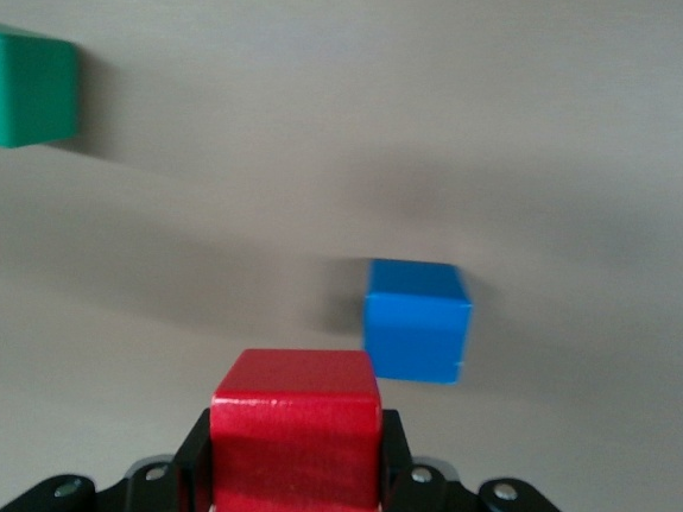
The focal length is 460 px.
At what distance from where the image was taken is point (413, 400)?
29.7 cm

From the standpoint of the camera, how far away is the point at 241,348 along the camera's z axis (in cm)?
29.3

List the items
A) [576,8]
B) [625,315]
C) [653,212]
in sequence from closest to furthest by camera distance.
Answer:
[576,8]
[653,212]
[625,315]

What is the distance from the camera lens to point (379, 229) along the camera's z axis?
0.850 feet

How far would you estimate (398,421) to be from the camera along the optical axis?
0.478 ft

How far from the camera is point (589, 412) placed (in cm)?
29.0

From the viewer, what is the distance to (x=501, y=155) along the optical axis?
24.0 centimetres

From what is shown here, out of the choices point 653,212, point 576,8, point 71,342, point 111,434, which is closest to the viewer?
point 576,8

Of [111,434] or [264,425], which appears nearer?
[264,425]

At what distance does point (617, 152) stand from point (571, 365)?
12.7 centimetres

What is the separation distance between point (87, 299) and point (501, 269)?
10.08 inches

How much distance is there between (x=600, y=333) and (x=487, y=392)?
76 millimetres

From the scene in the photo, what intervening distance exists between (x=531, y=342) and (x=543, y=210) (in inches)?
3.21

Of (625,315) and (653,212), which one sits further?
(625,315)

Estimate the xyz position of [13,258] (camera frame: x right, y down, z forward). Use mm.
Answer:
(-206, 1, 283)

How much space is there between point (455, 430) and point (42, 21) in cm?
33.6

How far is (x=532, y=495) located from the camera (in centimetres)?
10.5

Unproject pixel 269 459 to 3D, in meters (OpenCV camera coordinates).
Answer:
(-0.022, 0.061, 0.135)

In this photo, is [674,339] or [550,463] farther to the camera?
[550,463]

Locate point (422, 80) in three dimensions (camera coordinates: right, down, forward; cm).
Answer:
(4.0, -8.7, 23.1)

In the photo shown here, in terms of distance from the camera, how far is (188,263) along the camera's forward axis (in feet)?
0.902

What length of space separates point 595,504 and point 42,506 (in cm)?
34.7

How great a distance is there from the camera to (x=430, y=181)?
0.248 m
